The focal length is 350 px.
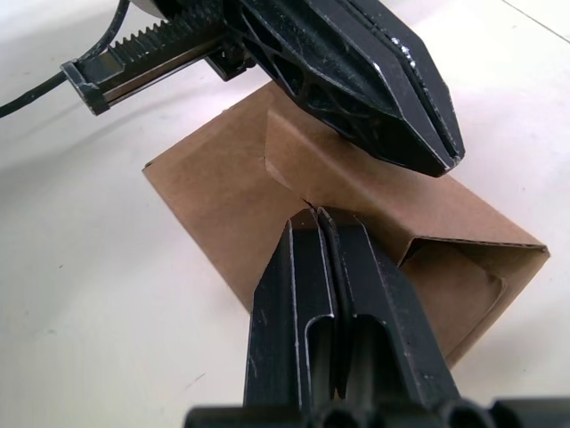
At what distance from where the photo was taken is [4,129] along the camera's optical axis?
21.3 cm

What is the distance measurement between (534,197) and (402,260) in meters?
0.108

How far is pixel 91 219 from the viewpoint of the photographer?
0.585 ft

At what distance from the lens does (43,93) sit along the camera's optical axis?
224 mm

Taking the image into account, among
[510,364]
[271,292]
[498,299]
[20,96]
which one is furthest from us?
[20,96]

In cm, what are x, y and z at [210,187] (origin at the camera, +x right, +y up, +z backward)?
(-2.5, 0.8, -11.5)

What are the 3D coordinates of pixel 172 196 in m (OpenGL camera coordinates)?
(-0.038, 0.005, -0.115)

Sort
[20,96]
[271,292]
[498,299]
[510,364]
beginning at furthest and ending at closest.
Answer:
[20,96], [510,364], [498,299], [271,292]

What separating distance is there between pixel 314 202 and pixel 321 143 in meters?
0.019

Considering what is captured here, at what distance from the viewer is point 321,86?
8.4 centimetres

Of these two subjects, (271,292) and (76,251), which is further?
(76,251)

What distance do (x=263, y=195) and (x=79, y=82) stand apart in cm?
6.0

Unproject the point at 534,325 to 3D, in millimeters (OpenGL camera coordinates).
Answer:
(94, -43, -132)

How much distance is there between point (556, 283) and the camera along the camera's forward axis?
0.455ft

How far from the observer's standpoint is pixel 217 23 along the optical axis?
0.329 feet

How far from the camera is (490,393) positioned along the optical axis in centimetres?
12.4

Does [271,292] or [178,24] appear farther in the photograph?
[178,24]

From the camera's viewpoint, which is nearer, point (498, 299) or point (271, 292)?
point (271, 292)

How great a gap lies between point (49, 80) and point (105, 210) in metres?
0.118

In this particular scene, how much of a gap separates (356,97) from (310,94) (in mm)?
14

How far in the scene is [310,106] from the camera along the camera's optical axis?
9.0cm

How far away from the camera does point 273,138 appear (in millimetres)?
110

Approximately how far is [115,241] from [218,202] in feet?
0.285
